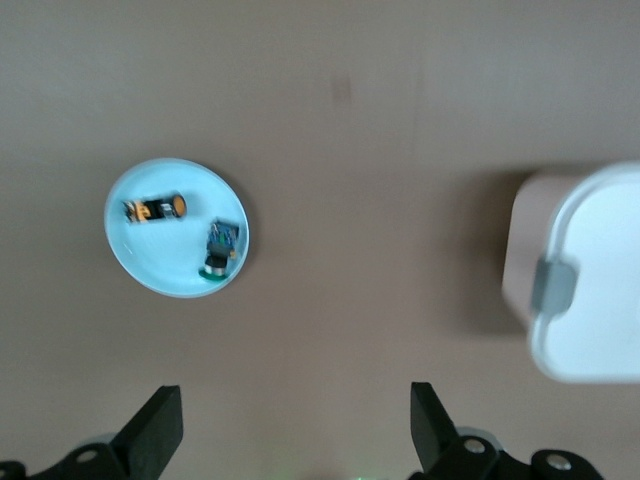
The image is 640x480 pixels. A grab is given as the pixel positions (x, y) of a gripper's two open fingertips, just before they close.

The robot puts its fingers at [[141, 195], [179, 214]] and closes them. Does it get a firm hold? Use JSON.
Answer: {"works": false, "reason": "too_narrow"}

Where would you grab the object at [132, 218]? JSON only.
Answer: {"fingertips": [[157, 186], [163, 223]]}

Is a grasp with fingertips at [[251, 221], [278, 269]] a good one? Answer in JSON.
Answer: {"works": false, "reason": "slips"}

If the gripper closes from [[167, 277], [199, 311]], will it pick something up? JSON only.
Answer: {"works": false, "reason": "slips"}

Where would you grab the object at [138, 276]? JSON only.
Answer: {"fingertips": [[200, 250], [233, 285]]}

